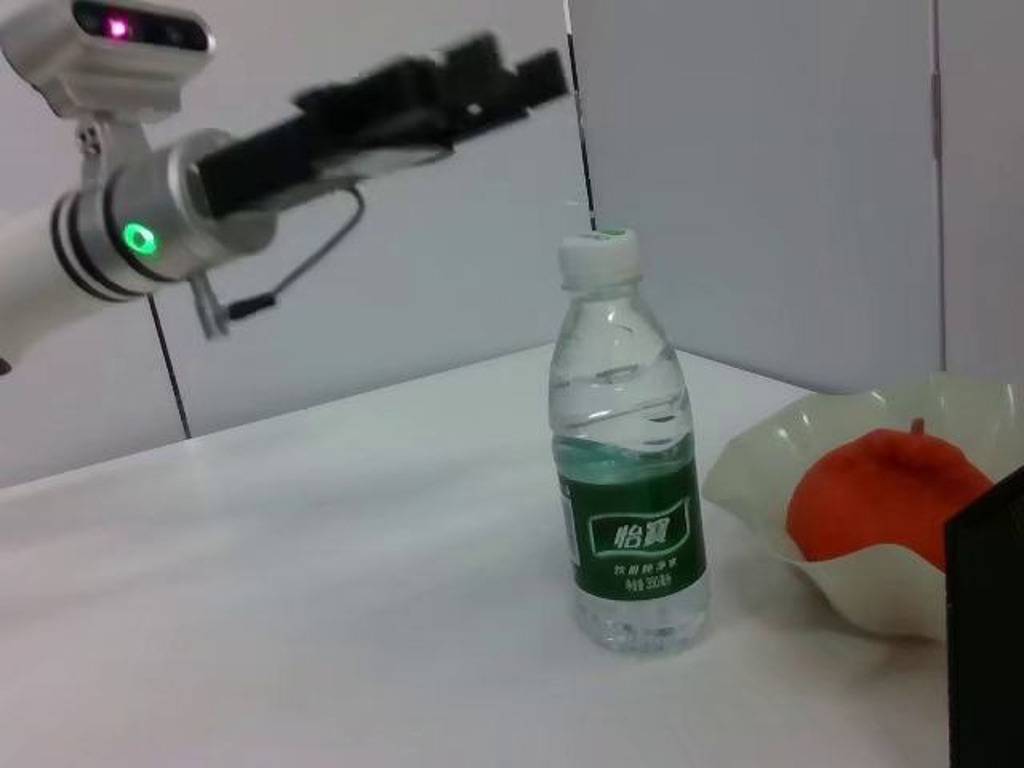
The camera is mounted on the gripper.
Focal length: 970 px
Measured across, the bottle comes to 0.06 m.
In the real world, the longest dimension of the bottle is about 0.18 m.
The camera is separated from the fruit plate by 0.37 m.
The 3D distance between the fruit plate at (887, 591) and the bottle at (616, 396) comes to 0.13 m.
